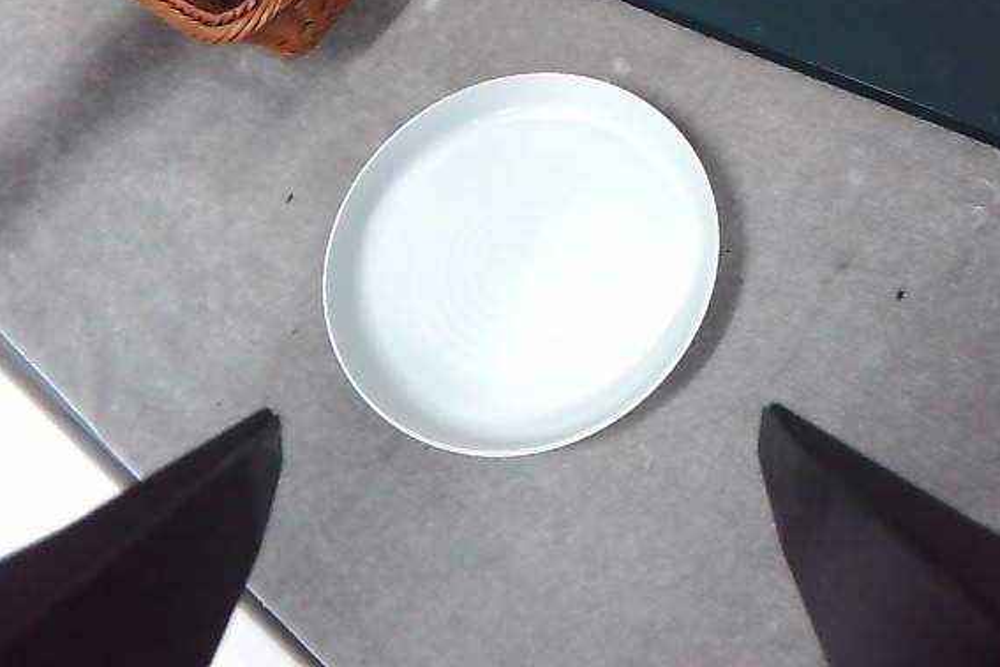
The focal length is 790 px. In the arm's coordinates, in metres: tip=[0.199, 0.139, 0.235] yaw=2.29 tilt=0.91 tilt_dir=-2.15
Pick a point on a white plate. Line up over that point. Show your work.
White plate: pixel (522, 263)
Where the gripper would land: (699, 575)
Offset right in the picture ≈ -0.066 m
Offset up in the picture ≈ 0.134 m
Picture right, in the arm's axes = (cos(yaw), sin(yaw)) = (cos(2.29), sin(2.29)) = (-0.659, 0.752)
Picture up, in the arm's axes = (-sin(yaw), cos(yaw)) = (-0.752, -0.659)
Move = offset right · picture right + offset up · picture up = -0.066 · (-0.659, 0.752) + 0.134 · (-0.752, -0.659) = (-0.057, -0.138) m
New position = tip + move = (0.199, 0.139) + (-0.057, -0.138) = (0.142, 0.001) m
Distance to move = √((-0.057)² + (-0.138)²) = 0.149 m
Lined up before the move (within 0.02 m)? 0.149 ≥ 0.02, so no
